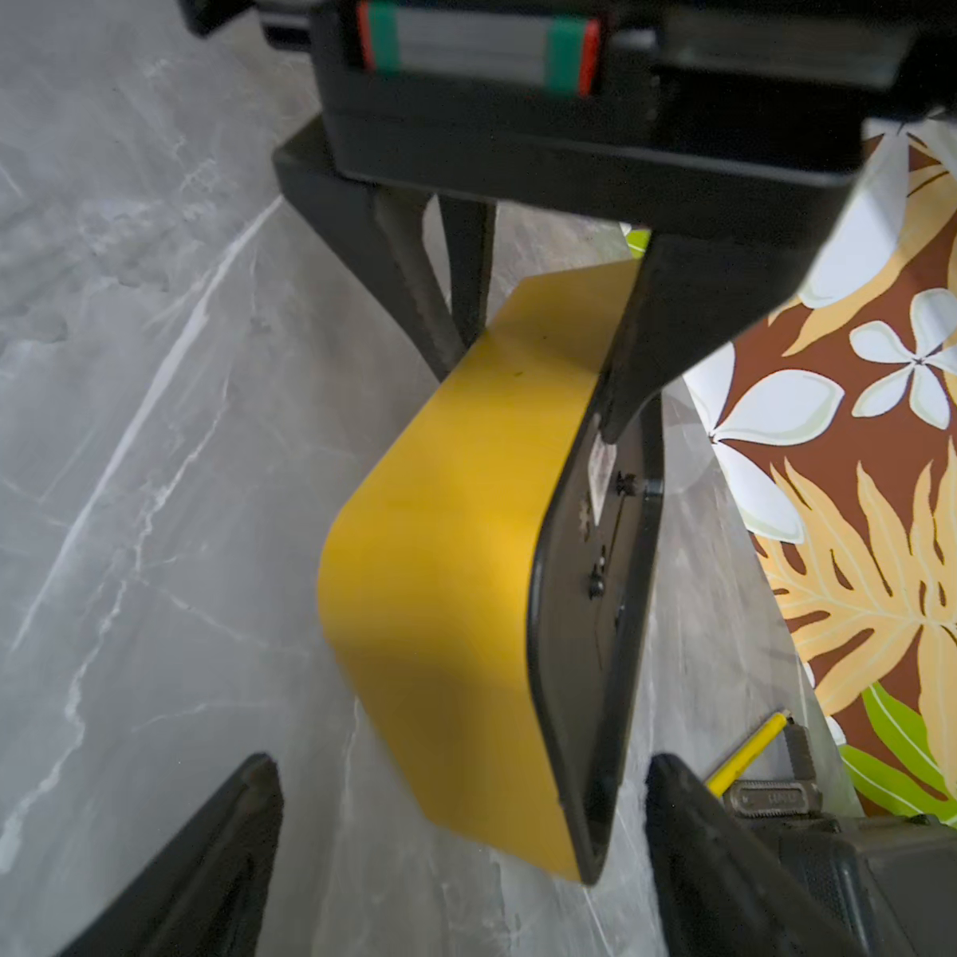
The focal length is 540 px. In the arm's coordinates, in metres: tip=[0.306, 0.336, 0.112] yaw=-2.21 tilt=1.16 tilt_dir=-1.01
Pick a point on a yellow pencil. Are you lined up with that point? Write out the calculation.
Yellow pencil: pixel (731, 769)
Going straight down, the gripper lands at: (248, 803)
Offset right in the picture ≈ 0.284 m
Offset up in the picture ≈ 0.027 m
Picture right, in the arm's axes = (cos(yaw), sin(yaw)) = (cos(-2.21), sin(-2.21)) = (-0.597, -0.803)
Picture up, in the arm's axes = (-sin(yaw), cos(yaw)) = (0.803, -0.597)
Move = offset right × picture right + offset up × picture up = 0.284 × (-0.597, -0.803) + 0.027 × (0.803, -0.597) = (-0.148, -0.244) m
Target = tip + move = (0.306, 0.336) + (-0.148, -0.244) = (0.158, 0.092) m
Length of the move = √((-0.148)² + (-0.244)²) = 0.285 m
Lined up (within 0.02 m)? 0.285 ≥ 0.02, so no
